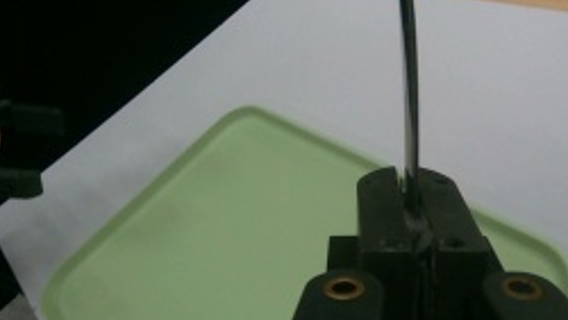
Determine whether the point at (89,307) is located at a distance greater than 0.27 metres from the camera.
Yes.
